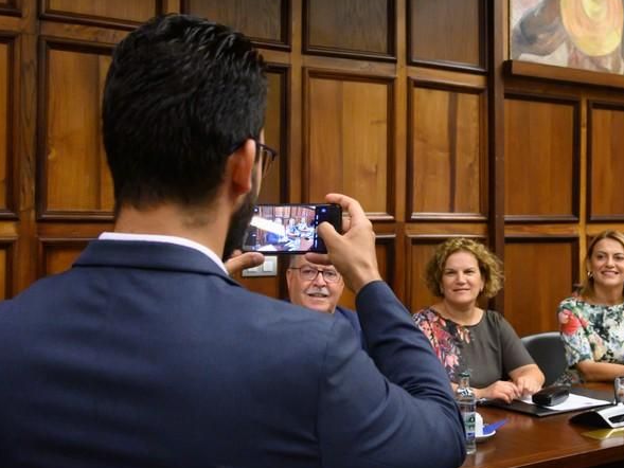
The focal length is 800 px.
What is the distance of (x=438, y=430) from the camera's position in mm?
965

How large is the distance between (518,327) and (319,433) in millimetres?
4223

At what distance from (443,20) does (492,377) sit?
2.15 metres

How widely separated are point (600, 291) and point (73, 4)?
113 inches

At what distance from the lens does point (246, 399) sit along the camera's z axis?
84 cm

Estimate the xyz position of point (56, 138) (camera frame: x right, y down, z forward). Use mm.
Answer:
(-1142, -429, 3590)

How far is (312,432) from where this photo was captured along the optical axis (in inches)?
33.9

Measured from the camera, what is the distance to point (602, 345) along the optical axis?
12.5 ft

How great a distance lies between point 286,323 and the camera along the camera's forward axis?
87cm

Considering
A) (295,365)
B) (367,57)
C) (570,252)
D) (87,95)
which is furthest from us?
(570,252)

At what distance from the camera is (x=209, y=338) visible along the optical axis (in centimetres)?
85

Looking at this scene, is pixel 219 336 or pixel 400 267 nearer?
pixel 219 336

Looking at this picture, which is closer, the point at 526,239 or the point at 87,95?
the point at 87,95

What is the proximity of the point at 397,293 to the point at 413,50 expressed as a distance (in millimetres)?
1369

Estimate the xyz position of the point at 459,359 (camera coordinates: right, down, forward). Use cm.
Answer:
(65, 55, 349)

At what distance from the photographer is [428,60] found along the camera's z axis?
4.52 metres

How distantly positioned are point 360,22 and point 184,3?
3.29 feet

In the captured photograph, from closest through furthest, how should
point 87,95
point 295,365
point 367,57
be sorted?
point 295,365 < point 87,95 < point 367,57

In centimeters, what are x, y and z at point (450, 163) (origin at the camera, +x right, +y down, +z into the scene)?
(81, -41, 463)

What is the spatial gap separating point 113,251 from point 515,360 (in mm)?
2907

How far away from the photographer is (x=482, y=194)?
15.6 ft

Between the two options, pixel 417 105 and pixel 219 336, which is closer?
pixel 219 336

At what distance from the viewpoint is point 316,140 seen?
4220mm
